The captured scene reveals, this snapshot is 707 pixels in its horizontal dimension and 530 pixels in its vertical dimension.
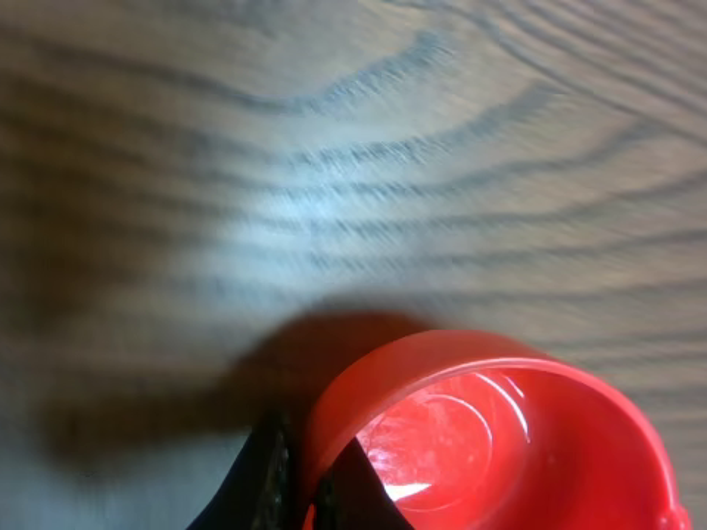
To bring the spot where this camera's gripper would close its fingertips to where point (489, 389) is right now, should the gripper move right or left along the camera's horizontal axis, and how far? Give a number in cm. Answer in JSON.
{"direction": "right", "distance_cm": 4.0}

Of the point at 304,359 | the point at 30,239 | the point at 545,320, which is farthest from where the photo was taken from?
the point at 545,320

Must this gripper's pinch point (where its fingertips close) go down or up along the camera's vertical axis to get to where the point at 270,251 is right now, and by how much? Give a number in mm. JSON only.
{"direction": "up", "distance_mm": 37}

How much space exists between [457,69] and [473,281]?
0.05 meters

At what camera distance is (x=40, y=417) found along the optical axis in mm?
86

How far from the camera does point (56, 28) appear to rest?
0.08 meters

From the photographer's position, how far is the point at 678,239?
13.4 cm

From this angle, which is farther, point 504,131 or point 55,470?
point 504,131

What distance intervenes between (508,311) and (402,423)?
0.124 feet

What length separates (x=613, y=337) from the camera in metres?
0.13

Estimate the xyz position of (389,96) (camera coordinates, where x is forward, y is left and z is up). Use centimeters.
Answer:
(10.0, -0.7, 3.5)

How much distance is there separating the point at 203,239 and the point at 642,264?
0.368 ft

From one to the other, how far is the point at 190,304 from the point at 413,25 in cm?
7.3

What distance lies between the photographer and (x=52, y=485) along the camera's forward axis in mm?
89

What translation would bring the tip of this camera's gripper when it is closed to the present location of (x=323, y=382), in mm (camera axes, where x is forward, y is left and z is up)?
(10, -2, 8)

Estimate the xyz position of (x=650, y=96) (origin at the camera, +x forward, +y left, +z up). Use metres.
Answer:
(0.124, -0.073, 0.042)

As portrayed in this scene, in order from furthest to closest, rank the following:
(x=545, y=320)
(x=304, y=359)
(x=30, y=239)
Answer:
(x=545, y=320)
(x=304, y=359)
(x=30, y=239)

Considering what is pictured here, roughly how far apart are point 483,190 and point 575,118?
0.03 meters

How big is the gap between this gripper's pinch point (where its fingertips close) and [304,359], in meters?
0.02

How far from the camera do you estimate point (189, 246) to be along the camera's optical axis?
91 millimetres

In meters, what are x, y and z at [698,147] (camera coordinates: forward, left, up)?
(0.132, -0.090, 0.031)

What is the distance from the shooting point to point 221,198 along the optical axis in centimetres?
9.2

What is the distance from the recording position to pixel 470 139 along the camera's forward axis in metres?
0.11

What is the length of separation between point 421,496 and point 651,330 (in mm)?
78

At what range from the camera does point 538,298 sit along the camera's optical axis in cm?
12.2

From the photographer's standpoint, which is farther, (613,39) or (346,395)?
(613,39)

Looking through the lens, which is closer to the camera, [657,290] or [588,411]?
[588,411]
